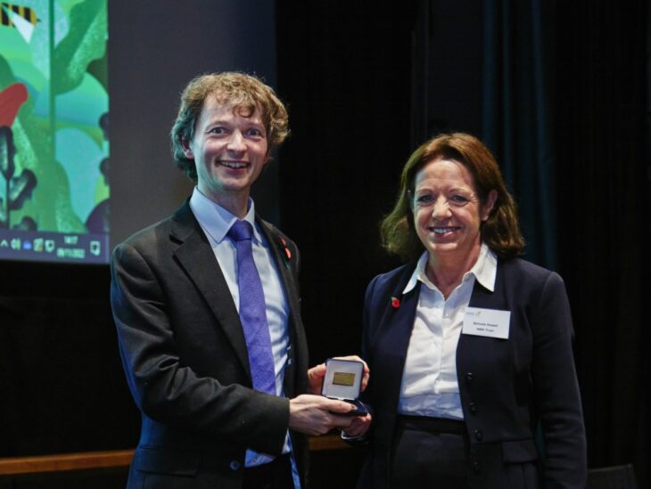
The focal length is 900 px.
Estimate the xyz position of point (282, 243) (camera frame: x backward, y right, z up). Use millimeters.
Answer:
(-2646, -127, 3)

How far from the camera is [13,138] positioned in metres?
3.75

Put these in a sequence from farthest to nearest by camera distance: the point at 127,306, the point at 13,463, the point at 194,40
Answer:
the point at 194,40, the point at 13,463, the point at 127,306

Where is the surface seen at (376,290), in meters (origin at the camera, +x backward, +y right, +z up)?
(-2.82, 0.16, -0.15)

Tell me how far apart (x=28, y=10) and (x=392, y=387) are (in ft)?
7.73

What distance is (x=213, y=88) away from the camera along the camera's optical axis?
2.48 metres

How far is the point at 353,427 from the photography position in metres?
2.54

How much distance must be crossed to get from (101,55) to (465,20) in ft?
6.40

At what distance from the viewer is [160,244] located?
7.63 feet

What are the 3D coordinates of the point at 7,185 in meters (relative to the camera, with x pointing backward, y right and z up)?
(-3.74, -1.32, 0.24)

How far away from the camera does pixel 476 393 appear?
244 cm

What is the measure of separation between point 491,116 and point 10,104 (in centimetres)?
230

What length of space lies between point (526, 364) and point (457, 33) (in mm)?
2734

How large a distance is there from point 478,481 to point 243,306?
2.55 ft

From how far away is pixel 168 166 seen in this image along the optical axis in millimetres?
4234

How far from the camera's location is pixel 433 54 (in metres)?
4.75

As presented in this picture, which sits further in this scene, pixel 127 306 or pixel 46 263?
pixel 46 263

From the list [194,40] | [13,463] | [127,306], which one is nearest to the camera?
[127,306]

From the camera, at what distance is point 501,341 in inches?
98.0

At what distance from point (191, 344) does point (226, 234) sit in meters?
0.35

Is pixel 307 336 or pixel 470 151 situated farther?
pixel 307 336

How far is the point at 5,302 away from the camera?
3.79 m

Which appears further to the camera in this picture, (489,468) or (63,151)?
(63,151)
